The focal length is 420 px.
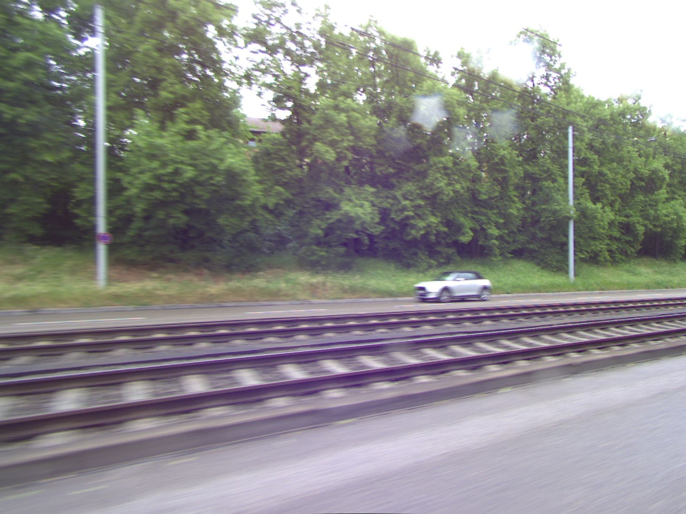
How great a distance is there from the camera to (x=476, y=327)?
9430mm

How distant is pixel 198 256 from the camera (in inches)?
874

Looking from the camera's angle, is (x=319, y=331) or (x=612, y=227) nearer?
(x=319, y=331)

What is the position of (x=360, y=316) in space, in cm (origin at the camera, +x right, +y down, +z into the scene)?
(49, 156, 1139)

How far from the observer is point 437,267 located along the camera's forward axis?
26.1 meters

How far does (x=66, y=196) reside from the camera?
2772cm

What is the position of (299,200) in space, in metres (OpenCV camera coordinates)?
(-2.19, -2.79, 21.94)

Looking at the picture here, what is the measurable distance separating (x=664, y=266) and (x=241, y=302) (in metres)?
39.9

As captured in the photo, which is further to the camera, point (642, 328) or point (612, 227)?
point (612, 227)

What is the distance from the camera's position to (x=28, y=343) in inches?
313

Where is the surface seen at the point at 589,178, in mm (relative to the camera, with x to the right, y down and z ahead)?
(21991, -6715, 36507)

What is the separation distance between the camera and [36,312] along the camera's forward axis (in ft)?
46.6

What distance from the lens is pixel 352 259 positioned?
924 inches

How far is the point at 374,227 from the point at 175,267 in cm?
1131

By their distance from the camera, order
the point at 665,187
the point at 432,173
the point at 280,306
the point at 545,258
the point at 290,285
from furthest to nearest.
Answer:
the point at 665,187 > the point at 545,258 > the point at 432,173 > the point at 290,285 > the point at 280,306

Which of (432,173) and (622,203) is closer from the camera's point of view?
(432,173)

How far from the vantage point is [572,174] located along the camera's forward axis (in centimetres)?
3329

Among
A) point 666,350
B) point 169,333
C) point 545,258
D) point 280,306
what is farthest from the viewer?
point 545,258

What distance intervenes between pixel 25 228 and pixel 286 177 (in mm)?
10888

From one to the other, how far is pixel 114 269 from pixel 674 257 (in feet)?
174

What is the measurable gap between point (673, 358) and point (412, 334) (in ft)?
14.5

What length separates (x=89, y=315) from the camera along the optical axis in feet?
42.7

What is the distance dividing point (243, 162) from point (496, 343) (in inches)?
510
